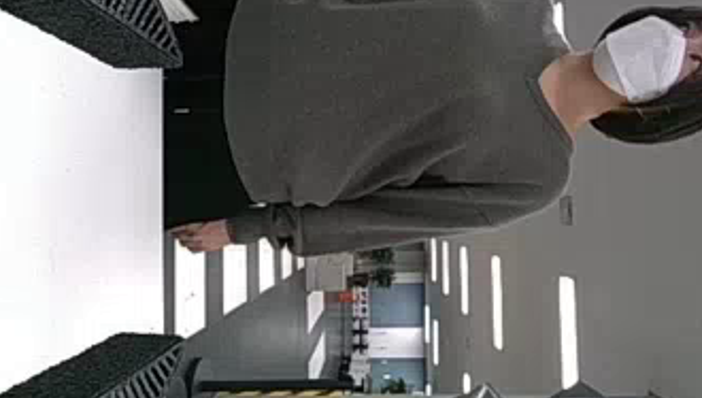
Q1. Ranking the spot at pixel (673,103) and the spot at pixel (498,365) by distance from the camera, which comes out farther?
A1. The spot at pixel (498,365).

Q2. How far is the spot at pixel (35,254) from me, looking through this camera?
A2. Roughly 39.2 centimeters.

Q3. I want to know how far the spot at pixel (111,128) is from the camera.
A3. Roughly 50.7 centimeters.

Q4. Tell me which of the spot at pixel (692,213) and the spot at pixel (154,152) sits nearer to the lens.
A4. The spot at pixel (154,152).

Q5. Guess how far the spot at pixel (664,296) is from the lens.
A5. Roughly 265.4 centimeters.

Q6. How far off is the spot at pixel (664,296) from the spot at pixel (35,254)?
A6. Roughly 312.5 centimeters.

